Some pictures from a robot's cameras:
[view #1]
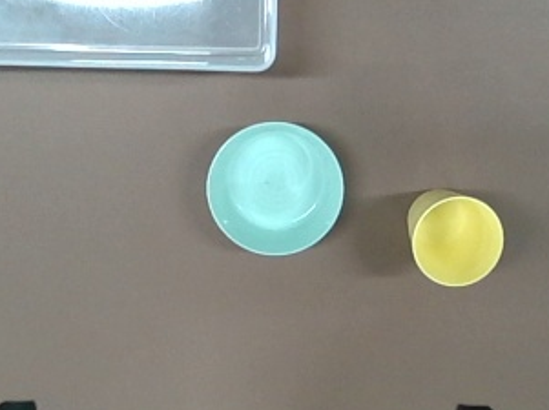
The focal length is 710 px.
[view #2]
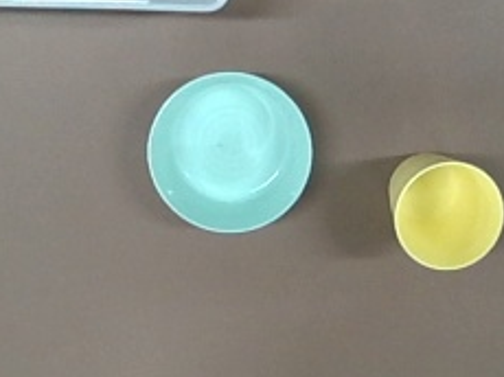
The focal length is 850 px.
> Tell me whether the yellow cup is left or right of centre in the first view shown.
Right.
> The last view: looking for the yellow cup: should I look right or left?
Right.
